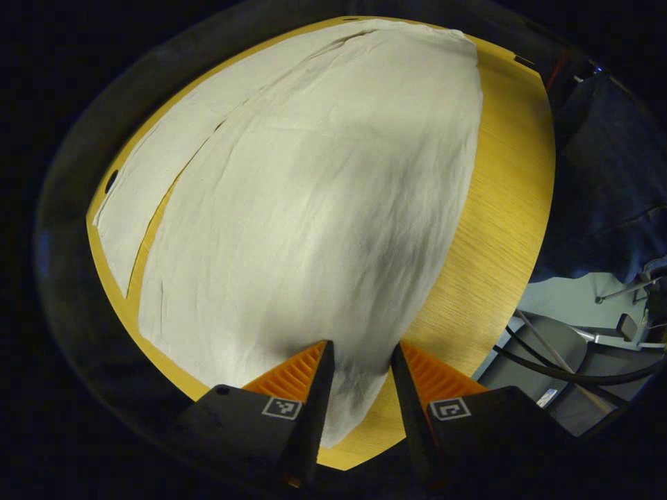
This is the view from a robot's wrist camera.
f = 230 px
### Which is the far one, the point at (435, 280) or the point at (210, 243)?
That's the point at (210, 243).

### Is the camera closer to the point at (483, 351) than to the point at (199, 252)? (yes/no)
yes

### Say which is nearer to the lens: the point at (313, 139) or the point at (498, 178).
Closer: the point at (498, 178)

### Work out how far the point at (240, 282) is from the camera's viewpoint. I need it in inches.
5.6 in or so.

